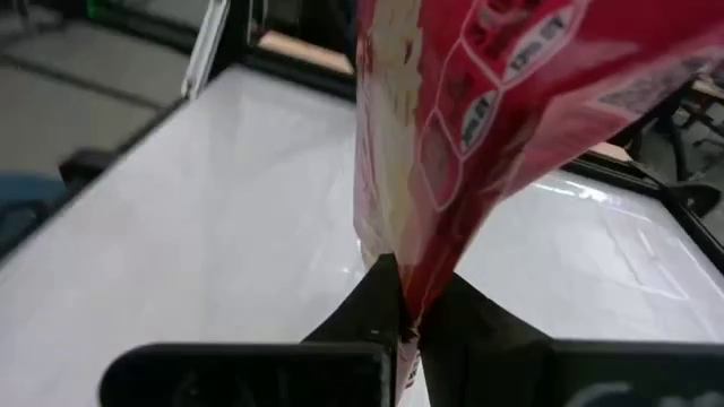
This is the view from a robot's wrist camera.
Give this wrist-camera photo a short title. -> Gripper holding a red packet
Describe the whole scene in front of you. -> Your black gripper is pinching a shiny, mostly red printed packet above a glossy white surface with dark edges. Beyond the surface, a grey floor and some dark, blurry objects can be seen.
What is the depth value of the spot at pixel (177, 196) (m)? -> 0.314 m
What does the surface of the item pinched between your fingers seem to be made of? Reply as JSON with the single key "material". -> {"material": "shiny flexible plastic"}
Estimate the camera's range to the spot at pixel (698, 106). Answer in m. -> 3.024 m
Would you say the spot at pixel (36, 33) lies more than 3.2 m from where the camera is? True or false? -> false
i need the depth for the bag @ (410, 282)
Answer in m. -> 0.088 m
